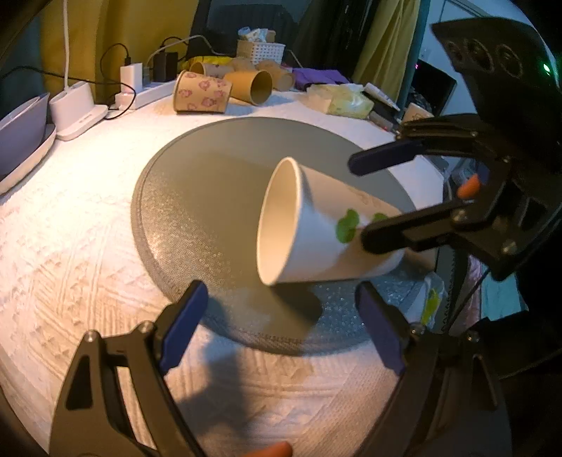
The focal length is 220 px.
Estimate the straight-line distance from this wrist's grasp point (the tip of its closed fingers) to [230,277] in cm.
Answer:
3.2

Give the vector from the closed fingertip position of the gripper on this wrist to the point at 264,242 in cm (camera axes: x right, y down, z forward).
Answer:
(-1.1, -2.5, 1.4)

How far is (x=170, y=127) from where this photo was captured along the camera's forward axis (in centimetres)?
24.4

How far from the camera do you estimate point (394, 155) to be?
138 millimetres

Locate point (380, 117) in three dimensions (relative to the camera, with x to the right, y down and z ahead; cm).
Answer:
(22.3, -24.6, 39.9)

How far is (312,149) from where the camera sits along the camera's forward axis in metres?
0.264

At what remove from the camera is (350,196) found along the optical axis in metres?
0.107

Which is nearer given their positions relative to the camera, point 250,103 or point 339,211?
point 339,211

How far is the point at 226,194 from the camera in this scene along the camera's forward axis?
181 mm

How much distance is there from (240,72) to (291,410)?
0.453 meters

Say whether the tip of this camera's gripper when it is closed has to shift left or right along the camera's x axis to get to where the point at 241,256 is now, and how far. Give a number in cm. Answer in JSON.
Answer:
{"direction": "left", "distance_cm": 2.7}

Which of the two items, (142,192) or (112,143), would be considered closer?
(142,192)

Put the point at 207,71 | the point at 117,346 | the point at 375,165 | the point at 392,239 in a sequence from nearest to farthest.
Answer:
the point at 117,346 → the point at 392,239 → the point at 375,165 → the point at 207,71

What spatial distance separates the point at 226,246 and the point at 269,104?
321mm

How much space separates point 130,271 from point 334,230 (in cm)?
13.0

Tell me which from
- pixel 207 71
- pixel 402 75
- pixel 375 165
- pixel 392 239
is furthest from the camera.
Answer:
pixel 402 75

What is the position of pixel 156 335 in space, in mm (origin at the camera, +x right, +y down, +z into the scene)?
(-48, 42, 66)

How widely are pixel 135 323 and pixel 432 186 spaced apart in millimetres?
431

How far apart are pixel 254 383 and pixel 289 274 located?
0.066 metres

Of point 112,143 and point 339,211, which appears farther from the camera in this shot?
point 112,143

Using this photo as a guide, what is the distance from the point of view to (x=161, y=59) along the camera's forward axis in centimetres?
27.9

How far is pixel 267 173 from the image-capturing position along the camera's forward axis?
21.2 cm

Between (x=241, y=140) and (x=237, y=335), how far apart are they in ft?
0.715

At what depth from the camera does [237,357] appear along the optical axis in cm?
10.3

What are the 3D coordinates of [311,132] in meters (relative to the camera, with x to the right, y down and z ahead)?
(0.046, -0.143, 0.300)

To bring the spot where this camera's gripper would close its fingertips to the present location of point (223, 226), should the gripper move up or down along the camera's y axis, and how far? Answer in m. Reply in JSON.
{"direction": "up", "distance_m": 0.036}

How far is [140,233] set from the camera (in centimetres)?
13.6
